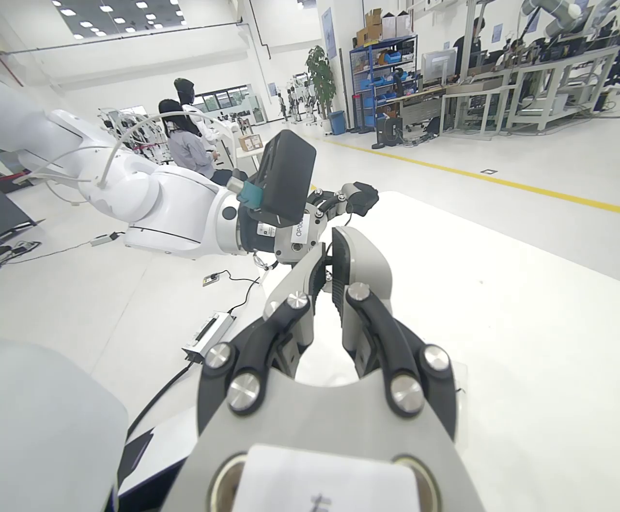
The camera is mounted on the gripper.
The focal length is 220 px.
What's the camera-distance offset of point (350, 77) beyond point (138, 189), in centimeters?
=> 418
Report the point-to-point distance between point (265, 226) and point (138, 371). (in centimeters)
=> 153
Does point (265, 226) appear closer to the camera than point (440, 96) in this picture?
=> Yes.
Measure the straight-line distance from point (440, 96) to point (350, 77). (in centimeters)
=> 185
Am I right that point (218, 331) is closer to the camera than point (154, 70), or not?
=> Yes.
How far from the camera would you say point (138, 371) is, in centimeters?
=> 118
